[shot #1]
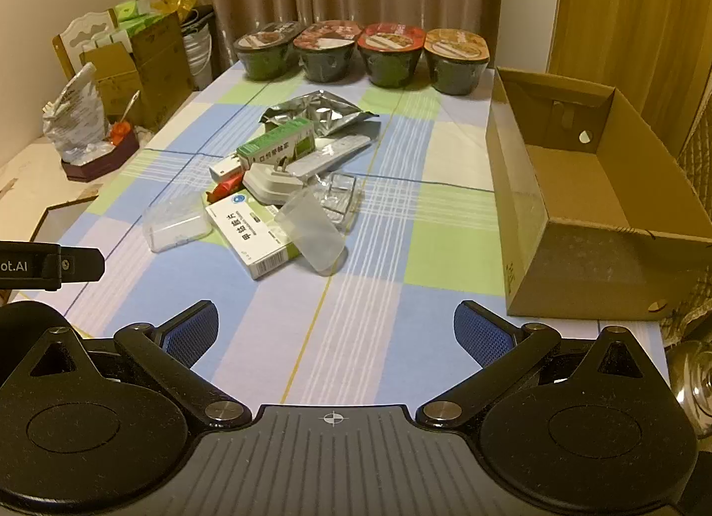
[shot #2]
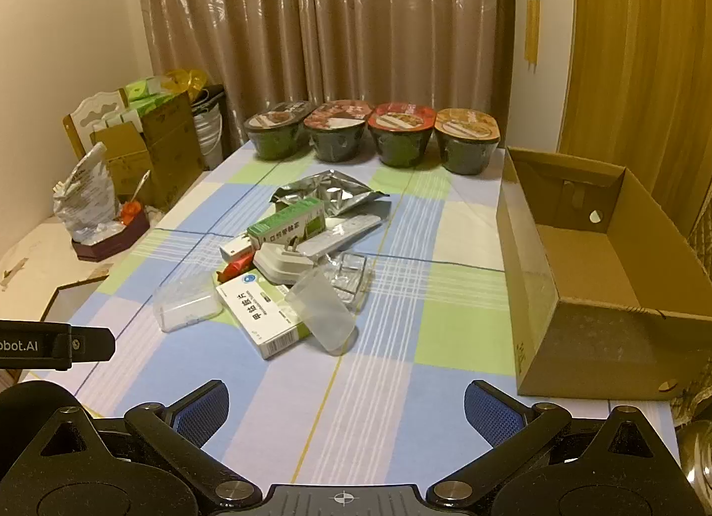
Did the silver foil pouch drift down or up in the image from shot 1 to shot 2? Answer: down
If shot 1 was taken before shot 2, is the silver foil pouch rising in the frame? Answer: no
